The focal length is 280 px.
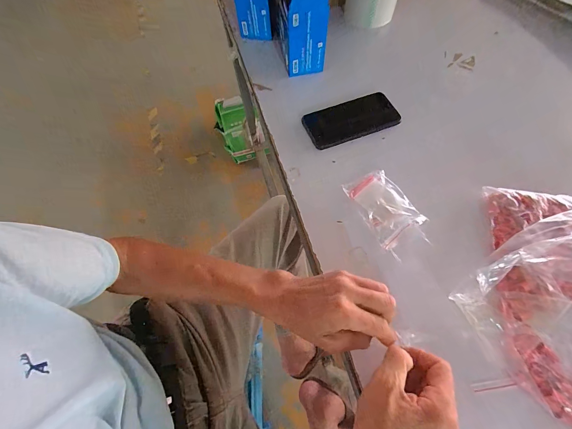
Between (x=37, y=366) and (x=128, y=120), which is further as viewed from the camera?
(x=128, y=120)

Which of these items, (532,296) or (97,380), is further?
(532,296)

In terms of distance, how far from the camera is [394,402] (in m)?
0.24

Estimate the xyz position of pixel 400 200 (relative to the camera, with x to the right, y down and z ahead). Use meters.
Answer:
(0.169, -0.021, 0.411)

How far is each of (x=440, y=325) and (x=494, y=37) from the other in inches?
24.63

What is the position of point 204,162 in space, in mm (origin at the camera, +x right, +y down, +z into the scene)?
(-441, -283, 1517)

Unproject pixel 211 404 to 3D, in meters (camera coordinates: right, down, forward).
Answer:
(-0.097, 0.249, 0.366)

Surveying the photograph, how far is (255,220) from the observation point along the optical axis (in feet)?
2.05

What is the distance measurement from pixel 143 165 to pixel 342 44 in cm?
127.6

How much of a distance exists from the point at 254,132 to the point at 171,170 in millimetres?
643

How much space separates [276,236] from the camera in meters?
0.61

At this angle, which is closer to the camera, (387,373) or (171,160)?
(387,373)

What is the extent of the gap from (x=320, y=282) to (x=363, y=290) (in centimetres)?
4.7

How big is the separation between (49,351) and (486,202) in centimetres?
54.9

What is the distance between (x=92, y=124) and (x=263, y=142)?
88.0 cm

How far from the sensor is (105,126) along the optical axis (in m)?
1.44

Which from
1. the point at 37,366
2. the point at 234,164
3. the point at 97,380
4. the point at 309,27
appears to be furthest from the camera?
the point at 234,164

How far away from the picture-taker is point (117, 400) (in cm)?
29.1

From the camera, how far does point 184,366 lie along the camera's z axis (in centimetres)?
38.2

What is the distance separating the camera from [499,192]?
0.40 m

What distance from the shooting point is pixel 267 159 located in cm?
136.7

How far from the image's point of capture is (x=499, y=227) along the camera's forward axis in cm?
38.3

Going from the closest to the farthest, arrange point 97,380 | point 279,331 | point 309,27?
point 97,380, point 309,27, point 279,331
